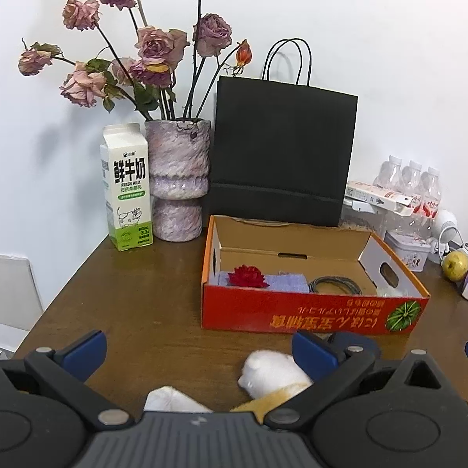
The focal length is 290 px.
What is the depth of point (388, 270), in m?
0.433
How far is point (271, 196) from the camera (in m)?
0.516
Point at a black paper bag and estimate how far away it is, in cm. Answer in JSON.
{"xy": [282, 152], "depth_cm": 47.8}
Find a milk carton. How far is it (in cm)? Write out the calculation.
Position in the image: (125, 187)
Edge pixels: (104, 189), (149, 184)
Size in the image = √((149 - 104)² + (189 - 184)²) = 45 px
Real size ≈ 8.1 cm
Distance from the camera = focal length · real size / size in the image = 290 · 8.1 / 45 = 52.2 cm
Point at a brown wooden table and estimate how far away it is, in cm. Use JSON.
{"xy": [138, 296], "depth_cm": 42.5}
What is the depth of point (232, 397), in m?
0.278
